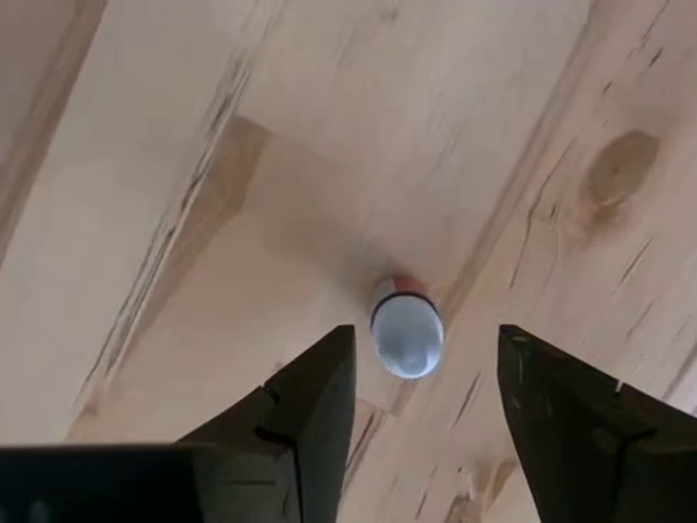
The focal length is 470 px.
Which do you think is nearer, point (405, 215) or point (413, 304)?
point (413, 304)

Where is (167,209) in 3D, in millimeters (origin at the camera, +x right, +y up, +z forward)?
(-55, 16, 147)

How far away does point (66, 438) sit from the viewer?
0.522 feet

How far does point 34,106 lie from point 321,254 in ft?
0.31

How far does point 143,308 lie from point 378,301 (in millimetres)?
74

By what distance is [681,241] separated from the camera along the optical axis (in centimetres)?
14.9

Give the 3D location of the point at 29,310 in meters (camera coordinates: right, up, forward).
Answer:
(-0.099, -0.015, 0.152)

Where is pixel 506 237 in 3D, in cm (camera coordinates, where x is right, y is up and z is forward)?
(5.1, 0.8, 14.9)

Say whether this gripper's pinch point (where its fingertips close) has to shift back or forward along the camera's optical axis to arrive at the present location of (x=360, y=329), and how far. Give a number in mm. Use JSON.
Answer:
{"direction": "forward", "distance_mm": 43}

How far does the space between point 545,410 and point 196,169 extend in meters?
0.12

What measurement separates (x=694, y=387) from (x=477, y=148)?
0.11 meters

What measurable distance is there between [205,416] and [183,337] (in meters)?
0.03

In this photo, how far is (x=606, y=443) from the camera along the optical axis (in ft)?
0.19

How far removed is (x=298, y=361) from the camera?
8.4 centimetres

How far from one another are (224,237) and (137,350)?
0.05m

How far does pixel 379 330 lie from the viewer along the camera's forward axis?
0.12m

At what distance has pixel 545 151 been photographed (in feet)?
0.48

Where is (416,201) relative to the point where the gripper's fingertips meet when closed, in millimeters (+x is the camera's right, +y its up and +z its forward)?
(3, 38, 39)

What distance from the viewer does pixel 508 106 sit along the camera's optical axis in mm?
144

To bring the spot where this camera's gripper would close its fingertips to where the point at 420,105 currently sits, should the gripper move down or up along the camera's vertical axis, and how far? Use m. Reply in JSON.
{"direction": "up", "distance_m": 0.067}

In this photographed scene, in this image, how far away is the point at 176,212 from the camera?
0.482ft

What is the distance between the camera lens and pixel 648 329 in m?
0.15

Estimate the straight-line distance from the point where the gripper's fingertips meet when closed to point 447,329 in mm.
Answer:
46

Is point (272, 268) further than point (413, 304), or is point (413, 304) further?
point (272, 268)
